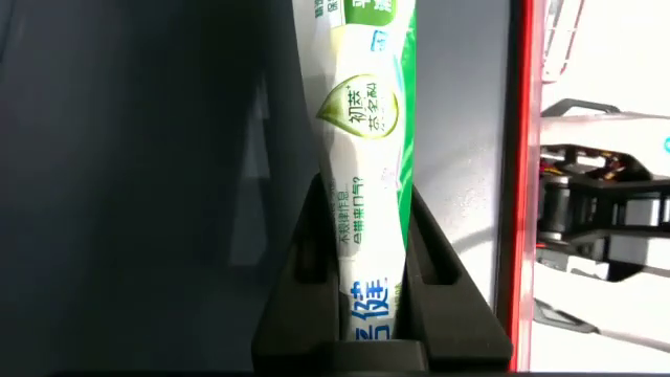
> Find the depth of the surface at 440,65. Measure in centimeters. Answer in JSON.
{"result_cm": 18.3}
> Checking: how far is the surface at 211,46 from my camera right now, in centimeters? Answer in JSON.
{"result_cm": 20.3}
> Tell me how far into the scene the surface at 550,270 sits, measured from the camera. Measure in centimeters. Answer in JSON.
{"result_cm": 86.7}
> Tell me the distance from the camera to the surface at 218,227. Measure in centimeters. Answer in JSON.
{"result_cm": 19.4}
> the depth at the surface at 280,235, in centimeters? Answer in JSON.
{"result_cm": 19.4}
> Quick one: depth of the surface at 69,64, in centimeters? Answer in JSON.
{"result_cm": 20.5}
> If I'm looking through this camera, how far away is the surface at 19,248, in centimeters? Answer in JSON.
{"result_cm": 19.8}
